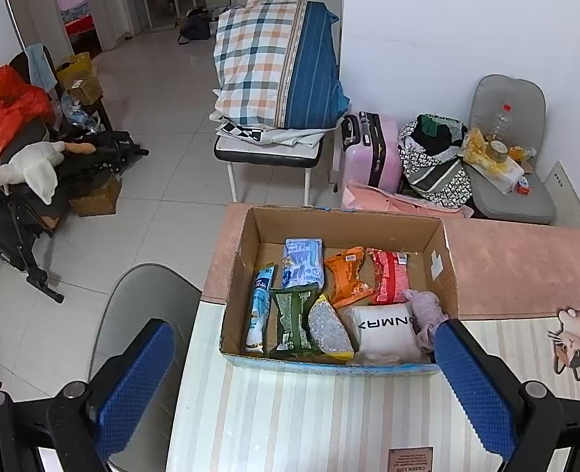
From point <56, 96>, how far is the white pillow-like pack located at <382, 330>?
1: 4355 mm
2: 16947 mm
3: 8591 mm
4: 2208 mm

4

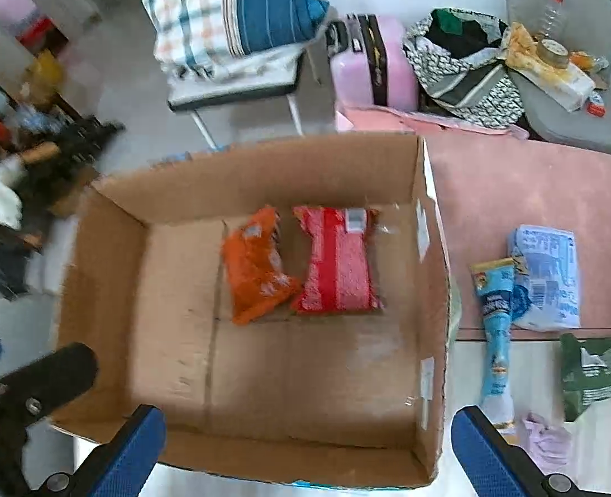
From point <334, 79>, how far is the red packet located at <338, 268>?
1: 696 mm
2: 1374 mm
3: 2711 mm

1

